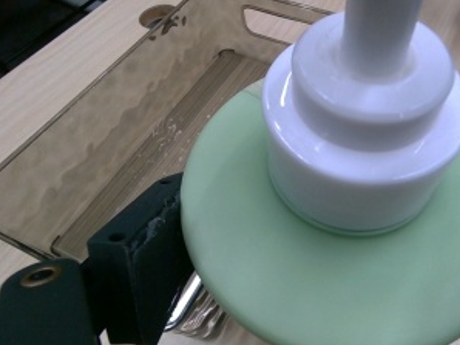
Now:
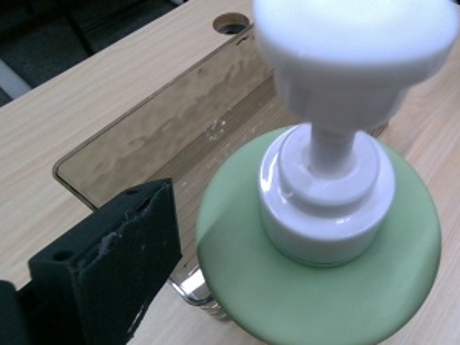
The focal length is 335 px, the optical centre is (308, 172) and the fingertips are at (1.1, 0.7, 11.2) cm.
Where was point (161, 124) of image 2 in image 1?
[94, 134]
